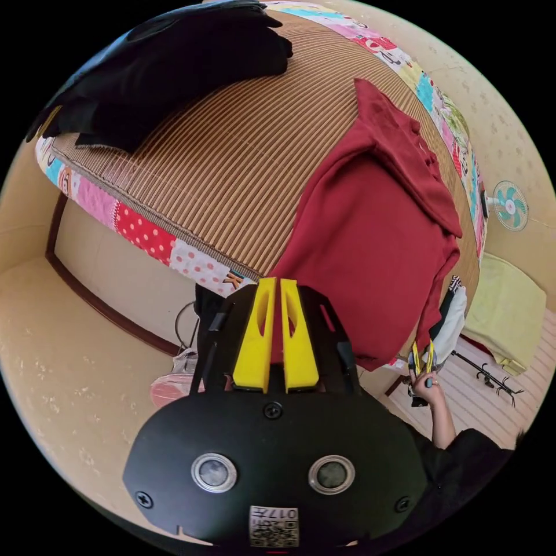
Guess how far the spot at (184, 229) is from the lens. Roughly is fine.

20 cm

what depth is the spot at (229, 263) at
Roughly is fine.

23 cm

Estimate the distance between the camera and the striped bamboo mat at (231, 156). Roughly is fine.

19 cm

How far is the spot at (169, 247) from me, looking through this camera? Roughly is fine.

21 cm

